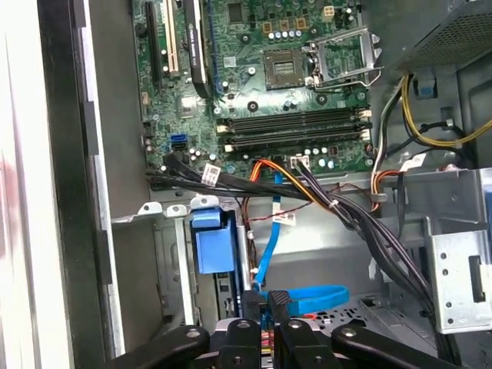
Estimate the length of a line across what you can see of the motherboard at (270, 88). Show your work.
True size ≈ 24.6 cm
Edge pixels: (140, 88), (367, 88)
Apparent size = 367 − 140 = 227 px
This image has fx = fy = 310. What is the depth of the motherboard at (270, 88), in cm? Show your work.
Depth = focal length × true size ÷ apparent size = 310 × 24.6 ÷ 227 = 33.6 cm
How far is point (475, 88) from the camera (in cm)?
31.7
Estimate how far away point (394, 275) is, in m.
0.221
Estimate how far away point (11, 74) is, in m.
0.350
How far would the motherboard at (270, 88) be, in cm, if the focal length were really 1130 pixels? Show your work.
Depth = focal length × true size ÷ apparent size = 1130 × 24.6 ÷ 227 = 122.5 cm
